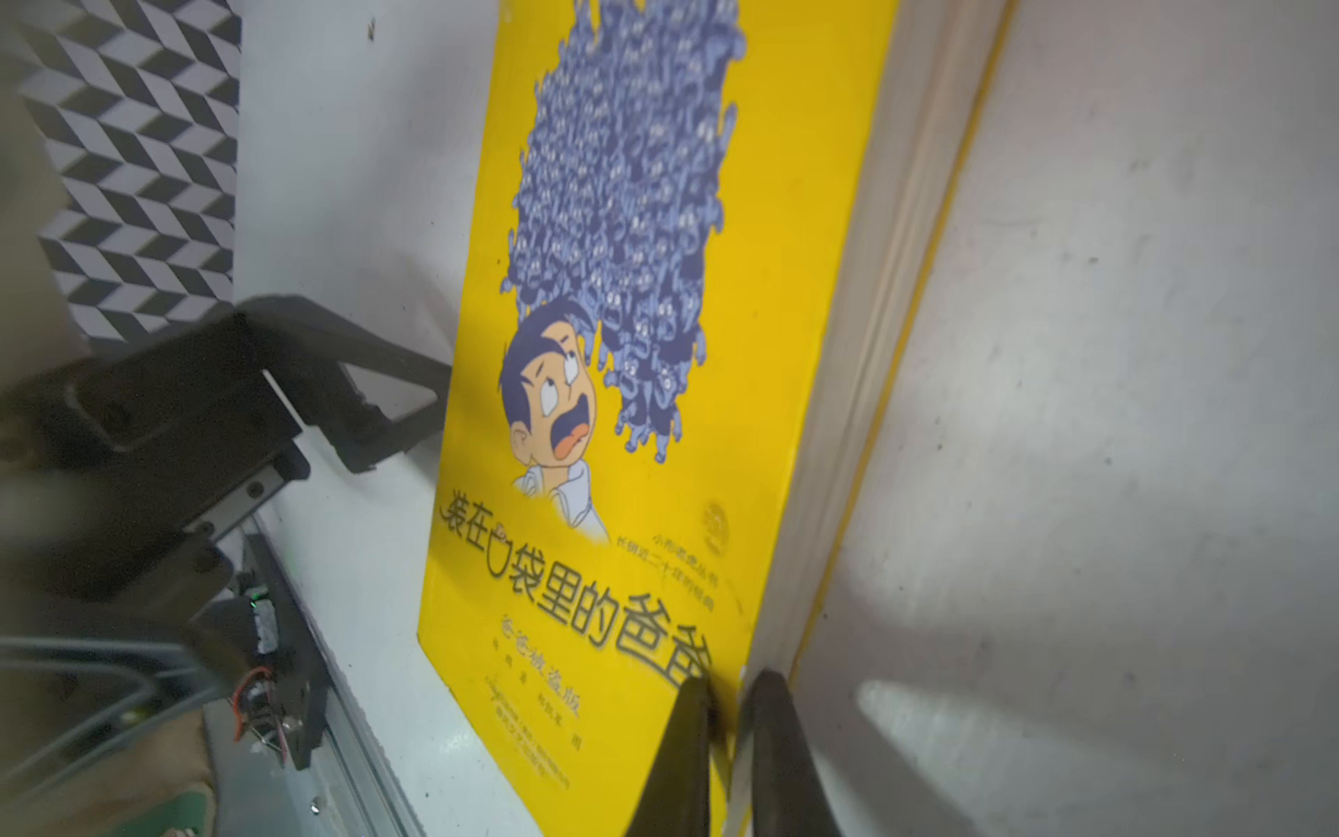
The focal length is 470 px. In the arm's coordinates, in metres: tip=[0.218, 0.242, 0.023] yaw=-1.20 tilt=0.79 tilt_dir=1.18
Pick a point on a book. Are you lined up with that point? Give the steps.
Book: pixel (718, 158)
Going straight down, the gripper lands at: (731, 675)
Gap right in the picture ≈ 0.012 m (measured parallel to the ground, though from here the point appears left of the landing spot)
Gap up in the picture ≈ 0.096 m
Picture right, in the arm's axes = (cos(yaw), sin(yaw)) = (cos(-1.20), sin(-1.20)) = (0.362, -0.932)
Picture up, in the arm's axes = (-sin(yaw), cos(yaw)) = (0.932, 0.362)
Move = gap right × picture right + gap up × picture up = 0.012 × (0.362, -0.932) + 0.096 × (0.932, 0.362) = (0.094, 0.024) m
New position = tip + move = (0.218, 0.242) + (0.094, 0.024) = (0.312, 0.266) m
Distance to move = √(0.094² + 0.024²) = 0.097 m
Lined up (within 0.02 m)? 0.097 ≥ 0.02, so no
